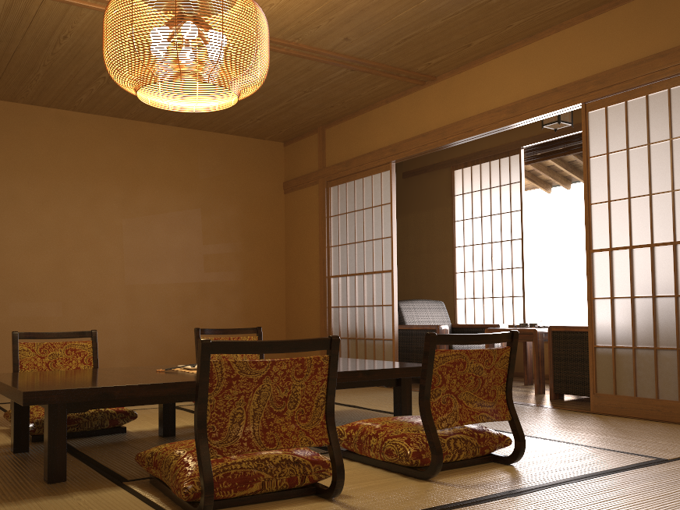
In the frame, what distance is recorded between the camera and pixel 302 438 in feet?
7.20

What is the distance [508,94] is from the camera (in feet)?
16.3

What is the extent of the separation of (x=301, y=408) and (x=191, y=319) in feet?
15.5

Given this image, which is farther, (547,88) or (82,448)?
(547,88)

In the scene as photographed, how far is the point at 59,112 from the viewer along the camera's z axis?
6198 millimetres

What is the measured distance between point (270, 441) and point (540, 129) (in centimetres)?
544

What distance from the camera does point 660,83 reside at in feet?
13.3

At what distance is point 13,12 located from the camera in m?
4.26

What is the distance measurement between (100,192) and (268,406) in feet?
15.6

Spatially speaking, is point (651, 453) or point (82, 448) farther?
point (82, 448)

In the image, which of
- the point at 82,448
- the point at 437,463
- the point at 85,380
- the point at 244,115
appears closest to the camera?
the point at 437,463

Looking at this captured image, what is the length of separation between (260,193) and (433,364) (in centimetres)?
502

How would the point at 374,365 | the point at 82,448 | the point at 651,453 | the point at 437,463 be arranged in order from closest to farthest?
1. the point at 437,463
2. the point at 651,453
3. the point at 82,448
4. the point at 374,365

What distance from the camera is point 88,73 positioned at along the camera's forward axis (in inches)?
210

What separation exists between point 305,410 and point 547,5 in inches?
127

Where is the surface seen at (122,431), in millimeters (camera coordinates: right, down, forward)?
(-1161, 941, 3618)

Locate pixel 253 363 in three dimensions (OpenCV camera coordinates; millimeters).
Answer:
(-269, 334, 2117)

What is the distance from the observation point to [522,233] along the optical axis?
6.94m

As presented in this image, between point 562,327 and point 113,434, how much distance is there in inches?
122

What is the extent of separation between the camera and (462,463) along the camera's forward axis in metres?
2.74

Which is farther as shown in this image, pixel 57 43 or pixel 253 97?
pixel 253 97

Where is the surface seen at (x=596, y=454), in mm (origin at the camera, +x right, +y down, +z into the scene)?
(1109, 863, 2996)

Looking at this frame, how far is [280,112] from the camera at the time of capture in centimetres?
643
